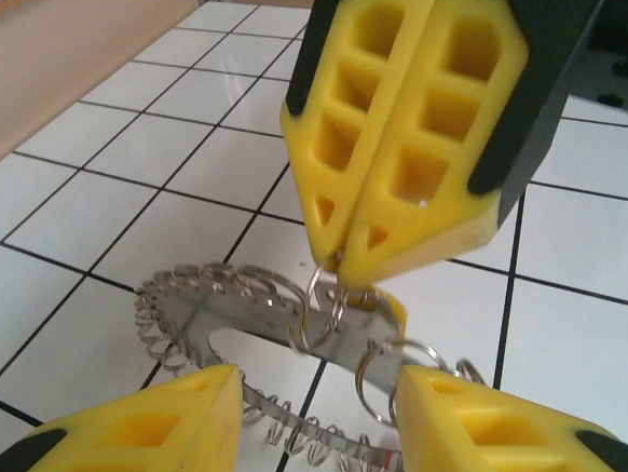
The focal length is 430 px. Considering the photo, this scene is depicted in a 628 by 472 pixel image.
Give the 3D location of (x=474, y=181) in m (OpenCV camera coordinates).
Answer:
(0.030, -0.010, 0.079)

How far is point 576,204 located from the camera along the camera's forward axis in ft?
1.084

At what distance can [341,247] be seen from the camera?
0.313 feet

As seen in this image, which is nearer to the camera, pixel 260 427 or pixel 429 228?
pixel 429 228

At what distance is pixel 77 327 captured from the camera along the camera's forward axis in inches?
11.83

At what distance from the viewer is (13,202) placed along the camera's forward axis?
396 mm

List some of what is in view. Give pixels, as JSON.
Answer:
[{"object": "keyring", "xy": [191, 313]}]

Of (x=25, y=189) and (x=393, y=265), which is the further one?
(x=25, y=189)

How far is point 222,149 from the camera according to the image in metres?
0.419

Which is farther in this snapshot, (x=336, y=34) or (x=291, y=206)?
(x=291, y=206)

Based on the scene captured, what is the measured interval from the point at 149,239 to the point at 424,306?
223 mm

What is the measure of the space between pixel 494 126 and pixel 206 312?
9.1 centimetres

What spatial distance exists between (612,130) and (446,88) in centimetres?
39.7

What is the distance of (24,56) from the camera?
0.475m

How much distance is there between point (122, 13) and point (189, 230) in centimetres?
41.5

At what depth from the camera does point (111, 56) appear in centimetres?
57.4

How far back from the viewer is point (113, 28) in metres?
0.574

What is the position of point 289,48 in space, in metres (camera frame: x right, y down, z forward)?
(-0.031, -0.243, 0.546)
